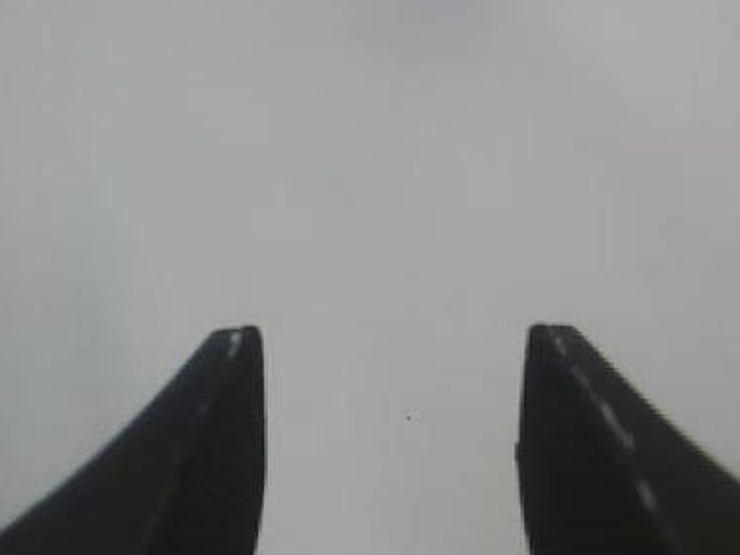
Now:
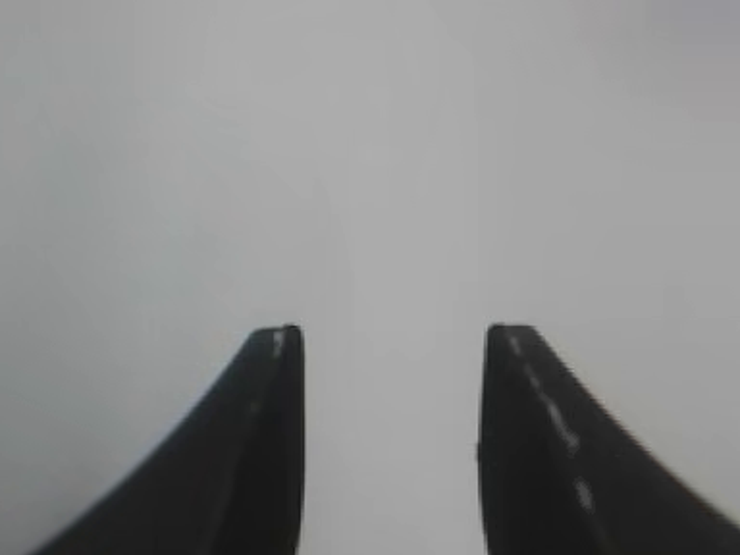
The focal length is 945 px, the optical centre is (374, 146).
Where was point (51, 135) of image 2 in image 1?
out of view
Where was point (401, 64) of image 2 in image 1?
[161, 108]
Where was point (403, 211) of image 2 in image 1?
[195, 256]
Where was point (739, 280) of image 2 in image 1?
[526, 240]
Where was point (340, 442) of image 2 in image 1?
hidden
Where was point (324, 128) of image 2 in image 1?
[94, 192]
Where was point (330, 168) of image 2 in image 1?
[109, 232]
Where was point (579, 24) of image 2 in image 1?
[328, 31]
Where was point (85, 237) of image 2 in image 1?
out of view
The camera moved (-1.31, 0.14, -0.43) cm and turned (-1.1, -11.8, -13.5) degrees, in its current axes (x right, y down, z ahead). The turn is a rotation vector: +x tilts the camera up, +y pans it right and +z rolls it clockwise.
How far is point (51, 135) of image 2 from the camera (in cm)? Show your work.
Match in image 1: out of view, so can't triangulate
Depth by eye ~ 45.6 cm
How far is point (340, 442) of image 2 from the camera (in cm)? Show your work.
Match in image 1: hidden, so can't triangulate
Depth by eye ~ 35.5 cm
